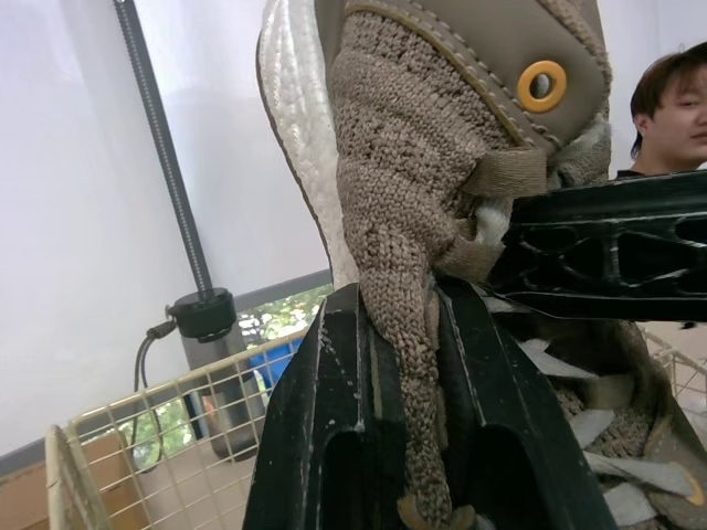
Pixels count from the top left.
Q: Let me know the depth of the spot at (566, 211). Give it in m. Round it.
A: The camera is separated from the spot at (566, 211) by 0.09 metres.
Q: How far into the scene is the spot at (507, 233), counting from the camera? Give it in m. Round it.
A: The distance between the lens and the spot at (507, 233) is 0.10 metres.
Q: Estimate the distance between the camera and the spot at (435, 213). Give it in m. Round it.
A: The spot at (435, 213) appears at a camera distance of 0.08 metres.
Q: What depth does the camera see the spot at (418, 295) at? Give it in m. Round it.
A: The z-distance from the camera to the spot at (418, 295) is 0.07 metres.
